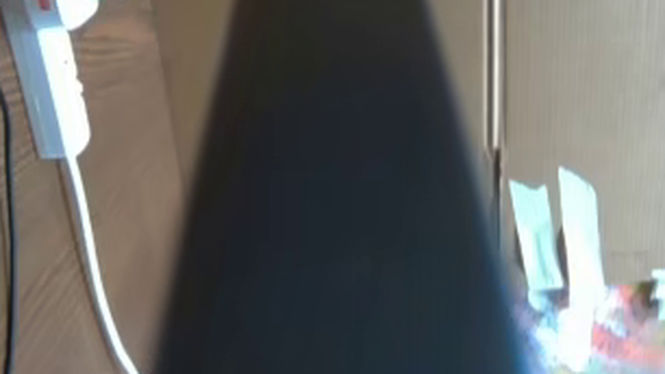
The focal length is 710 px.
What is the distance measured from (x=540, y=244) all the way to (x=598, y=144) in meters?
0.168

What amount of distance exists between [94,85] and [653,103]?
0.732 meters

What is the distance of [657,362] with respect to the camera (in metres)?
1.113

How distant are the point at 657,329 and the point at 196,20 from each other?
2.734 ft

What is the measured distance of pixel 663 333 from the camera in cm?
109.6

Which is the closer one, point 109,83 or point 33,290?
point 33,290

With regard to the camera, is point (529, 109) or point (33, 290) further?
point (529, 109)

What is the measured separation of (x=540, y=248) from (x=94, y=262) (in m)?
0.671

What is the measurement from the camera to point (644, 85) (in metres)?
0.969

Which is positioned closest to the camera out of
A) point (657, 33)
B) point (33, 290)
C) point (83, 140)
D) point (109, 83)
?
point (33, 290)

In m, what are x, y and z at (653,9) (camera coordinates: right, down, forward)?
(0.420, -0.231, 0.934)

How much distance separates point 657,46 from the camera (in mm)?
950

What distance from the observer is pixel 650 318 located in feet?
3.568

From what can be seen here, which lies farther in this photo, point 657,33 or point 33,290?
point 657,33

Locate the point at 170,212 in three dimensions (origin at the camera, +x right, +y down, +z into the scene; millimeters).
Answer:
(-211, 34, 922)

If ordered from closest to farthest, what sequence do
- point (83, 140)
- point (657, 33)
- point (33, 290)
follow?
point (33, 290) → point (83, 140) → point (657, 33)

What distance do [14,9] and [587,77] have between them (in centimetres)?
73.2

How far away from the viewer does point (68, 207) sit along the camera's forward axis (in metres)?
0.606

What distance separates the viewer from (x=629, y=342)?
3.615 ft

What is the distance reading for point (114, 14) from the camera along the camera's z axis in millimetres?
766

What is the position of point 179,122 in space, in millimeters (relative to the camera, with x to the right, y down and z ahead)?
(-211, -87, 982)

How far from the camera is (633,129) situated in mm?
990

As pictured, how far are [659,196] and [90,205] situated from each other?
2.596 ft
